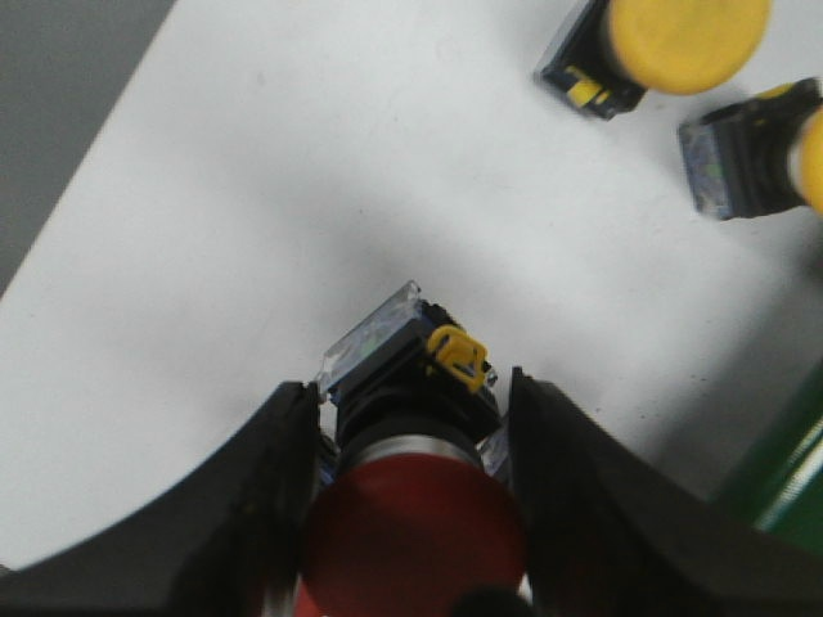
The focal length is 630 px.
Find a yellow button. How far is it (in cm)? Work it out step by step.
Position in the image: (675, 45)
Opposite edges: (611, 46), (756, 46)
Size in pixels = 756 − 611 = 145 px
Real size ≈ 3.5 cm
Depth = focal length × real size / size in pixels = 630 × 3.5 / 145 = 15.2 cm
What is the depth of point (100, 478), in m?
0.243
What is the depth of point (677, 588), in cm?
6.3
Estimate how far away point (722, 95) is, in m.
0.229
